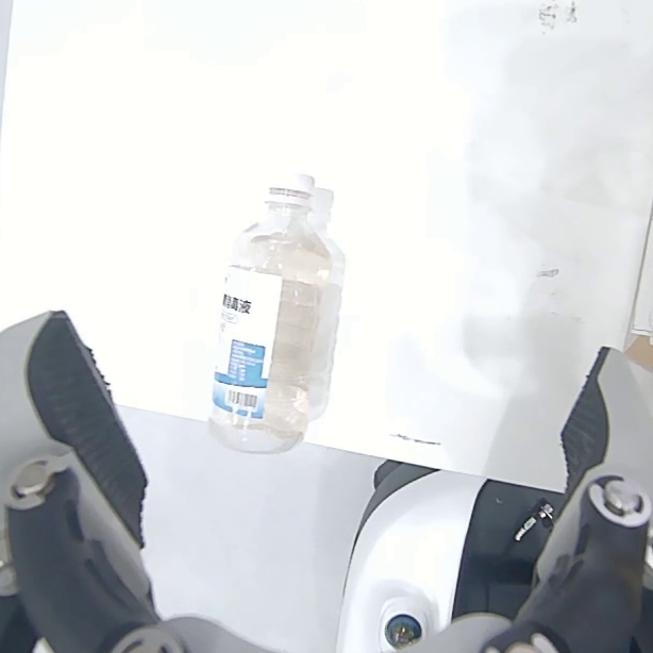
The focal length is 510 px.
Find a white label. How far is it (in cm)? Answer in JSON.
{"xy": [248, 294], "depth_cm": 31.1}
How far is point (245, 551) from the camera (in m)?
1.034
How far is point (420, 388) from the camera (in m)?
0.363
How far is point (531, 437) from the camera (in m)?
0.354
